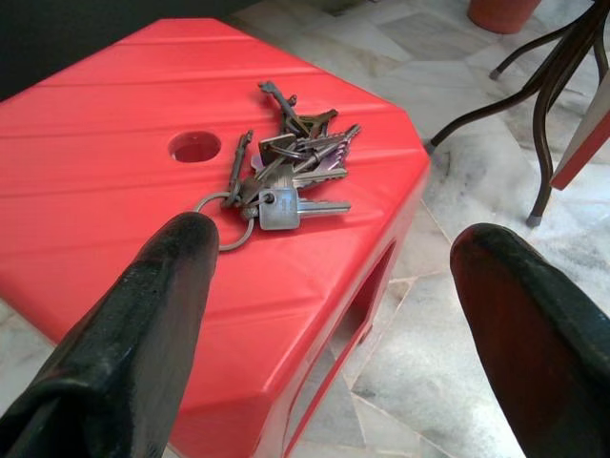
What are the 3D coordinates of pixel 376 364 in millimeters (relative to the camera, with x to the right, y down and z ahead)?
(113, 222, 644)

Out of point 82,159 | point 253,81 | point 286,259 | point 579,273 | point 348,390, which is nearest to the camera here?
point 286,259

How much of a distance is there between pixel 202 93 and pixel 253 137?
0.210 feet

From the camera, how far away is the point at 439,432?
59.6 centimetres

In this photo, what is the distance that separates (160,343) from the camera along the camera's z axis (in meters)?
0.064

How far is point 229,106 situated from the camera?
29.2 cm

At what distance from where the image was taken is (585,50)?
0.658 meters

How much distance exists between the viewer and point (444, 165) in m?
0.901

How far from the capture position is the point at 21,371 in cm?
59.3

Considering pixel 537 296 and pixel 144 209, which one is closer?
pixel 537 296

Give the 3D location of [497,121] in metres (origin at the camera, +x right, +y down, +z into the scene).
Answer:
(0.488, -0.281, 0.997)

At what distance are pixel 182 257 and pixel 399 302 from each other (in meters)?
0.673

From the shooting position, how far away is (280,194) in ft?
0.731

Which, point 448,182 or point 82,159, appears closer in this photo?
point 82,159

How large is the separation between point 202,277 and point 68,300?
0.499 ft

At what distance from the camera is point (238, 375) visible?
0.612ft

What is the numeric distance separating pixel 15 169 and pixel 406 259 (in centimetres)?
64.6

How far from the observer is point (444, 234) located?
0.800 metres

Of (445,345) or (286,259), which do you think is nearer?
(286,259)

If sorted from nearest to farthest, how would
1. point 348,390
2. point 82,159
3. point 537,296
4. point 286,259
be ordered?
1. point 537,296
2. point 286,259
3. point 82,159
4. point 348,390

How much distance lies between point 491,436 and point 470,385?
0.252 ft

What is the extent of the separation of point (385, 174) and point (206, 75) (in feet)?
0.542

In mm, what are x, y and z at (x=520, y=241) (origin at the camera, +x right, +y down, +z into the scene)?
(47, 2, 85)
